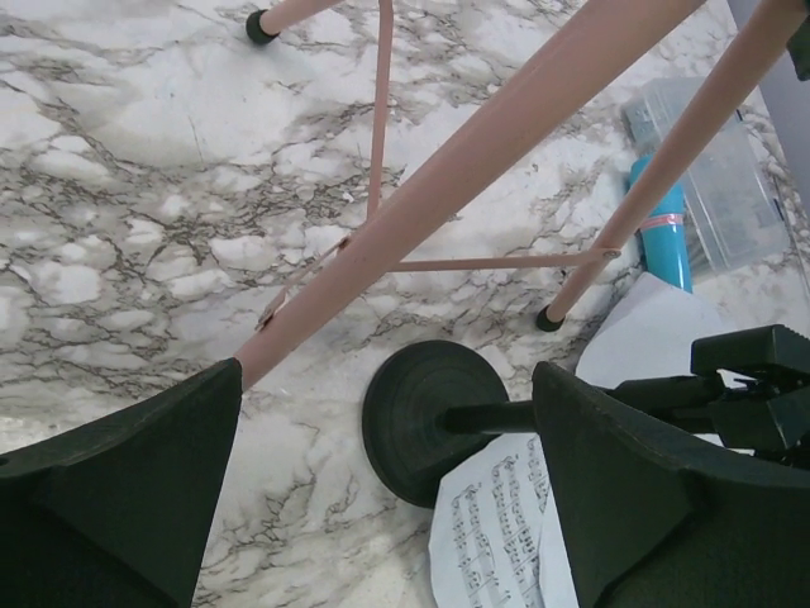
Sideways, where's the tripod leg seen at (757, 47) compared to the fingertips? In metres, please. Use a full sentence.
The lateral offset of the tripod leg seen at (757, 47) from the gripper fingertips is 0.105 m right.
Determine the axial distance between the fingertips and the tripod leg seen at (757, 47). In metres, please. Use a full sentence.
Moving straight along its axis, the tool tip reaches the level of the tripod leg seen at (757, 47) after 0.064 m.
